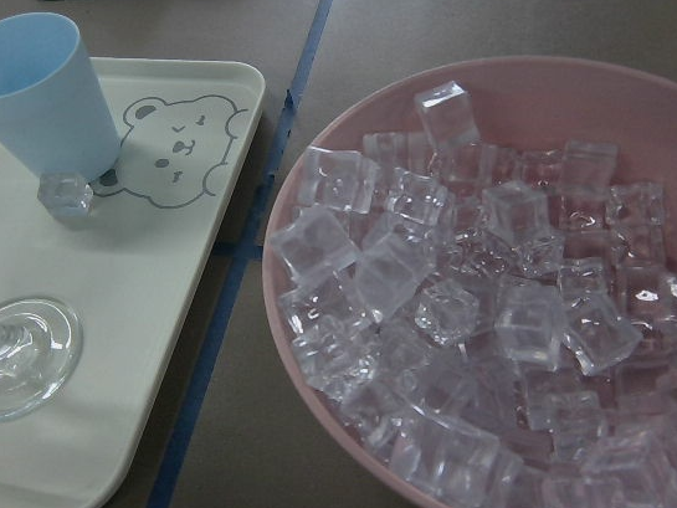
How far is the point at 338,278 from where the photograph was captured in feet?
0.73

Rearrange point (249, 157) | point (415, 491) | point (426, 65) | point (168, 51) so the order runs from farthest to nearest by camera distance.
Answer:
point (168, 51)
point (426, 65)
point (249, 157)
point (415, 491)

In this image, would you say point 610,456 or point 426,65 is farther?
point 426,65

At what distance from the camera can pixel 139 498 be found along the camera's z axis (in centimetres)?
25.9

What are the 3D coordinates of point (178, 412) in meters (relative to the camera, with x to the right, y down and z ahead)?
(-0.078, 0.077, 0.281)

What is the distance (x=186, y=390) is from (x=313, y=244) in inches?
4.63

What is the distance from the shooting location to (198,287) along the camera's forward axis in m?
0.32

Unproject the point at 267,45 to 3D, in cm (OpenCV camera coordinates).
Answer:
(-5.5, -16.1, 44.4)

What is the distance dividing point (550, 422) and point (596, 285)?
0.235 feet

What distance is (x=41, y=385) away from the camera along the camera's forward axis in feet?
0.96

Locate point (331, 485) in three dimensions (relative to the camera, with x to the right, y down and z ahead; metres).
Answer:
(-0.003, 0.102, 0.255)

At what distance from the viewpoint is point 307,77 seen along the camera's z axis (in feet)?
1.37

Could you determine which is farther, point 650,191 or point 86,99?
point 86,99

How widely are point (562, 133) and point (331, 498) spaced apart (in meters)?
0.20

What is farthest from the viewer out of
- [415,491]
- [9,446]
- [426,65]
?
[426,65]

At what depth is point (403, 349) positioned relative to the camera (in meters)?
0.22

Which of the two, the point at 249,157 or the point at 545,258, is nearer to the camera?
the point at 545,258

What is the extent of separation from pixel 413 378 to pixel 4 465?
8.00 inches

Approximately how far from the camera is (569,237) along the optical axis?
0.861 ft

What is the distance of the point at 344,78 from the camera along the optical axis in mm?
412

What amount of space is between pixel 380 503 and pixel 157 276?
17.2 centimetres

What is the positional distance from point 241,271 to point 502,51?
247 mm

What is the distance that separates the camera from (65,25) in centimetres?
33.7
